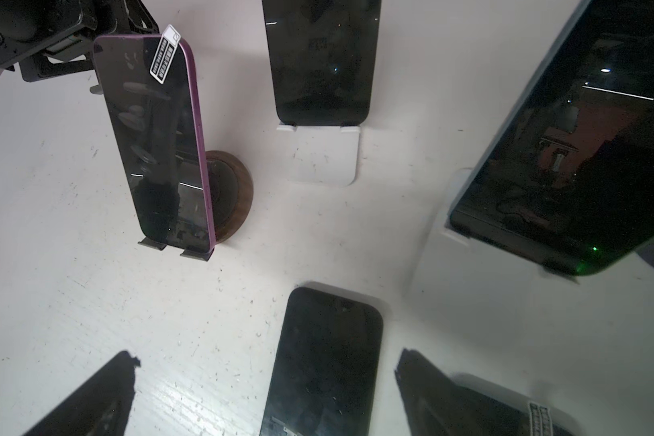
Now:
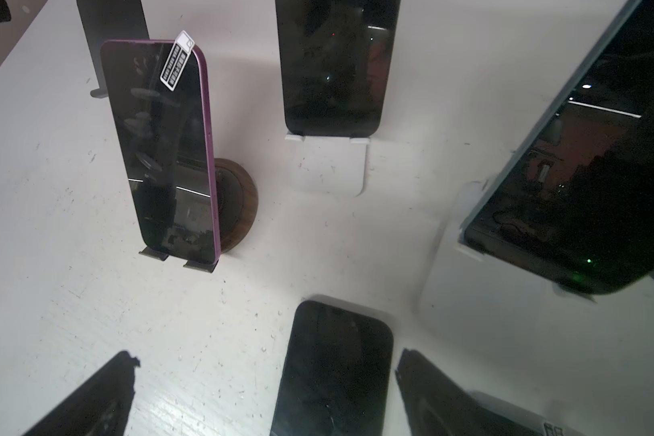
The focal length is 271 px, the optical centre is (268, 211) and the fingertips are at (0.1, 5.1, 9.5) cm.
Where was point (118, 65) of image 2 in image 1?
[110, 60]
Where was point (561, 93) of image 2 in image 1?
[534, 75]
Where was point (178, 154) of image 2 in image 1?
[176, 149]
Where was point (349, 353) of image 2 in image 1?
[340, 336]
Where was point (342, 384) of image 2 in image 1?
[332, 366]
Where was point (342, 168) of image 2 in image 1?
[334, 158]
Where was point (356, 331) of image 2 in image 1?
[347, 315]
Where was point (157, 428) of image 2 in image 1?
[158, 409]
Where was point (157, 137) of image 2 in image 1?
[151, 130]
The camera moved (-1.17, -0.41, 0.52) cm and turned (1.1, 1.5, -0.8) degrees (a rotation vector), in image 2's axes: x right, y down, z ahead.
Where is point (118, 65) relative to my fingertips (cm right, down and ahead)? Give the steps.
Match in image 1: (110, 60)
Lens distortion: small
With the camera's turn undone = (110, 60) rotated by (-1.1, -1.5, 0.8) degrees = (104, 62)
Shift in x = 104 - 118 = -14 px
Pixels from centre = 104 - 268 = -164 px
Depth = (focal length * move right - pixels from centre * move ahead) / shift = (271 * (-1.17) - (-164) * 0.52) / (-14) = (-317.07 - (-85.28)) / (-14) = -231.79 / (-14) = 16.6 cm
Right of the camera: about -9.2 cm
Down from the camera: about -8.4 cm
From the fingertips = (right, down, depth) - fingertips = (-9.2, -8.4, 16.6) - (0.1, 5.1, 9.5) = (-9.3, -13.5, 7.1) cm
Between the fingers? no
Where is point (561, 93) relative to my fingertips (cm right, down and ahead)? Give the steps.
Match in image 1: (534, 75)
Lens distortion: small
With the camera's turn undone = (534, 75) rotated by (-1.1, -1.5, 0.8) degrees = (520, 88)
Shift in x = 520 - 561 = -41 px
Pixels from centre = 520 - 268 = 252 px
Depth = (focal length * move right - pixels from centre * move ahead) / shift = (271 * (-1.17) - 252 * 0.52) / (-41) = (-317.07 - 131.04) / (-41) = -448.11 / (-41) = 10.9 cm
Right of the camera: about 11.8 cm
Down from the camera: about -4.4 cm
From the fingertips = (right, down, depth) - fingertips = (11.8, -4.4, 10.9) - (0.1, 5.1, 9.5) = (11.7, -9.5, 1.4) cm
Between the fingers? no
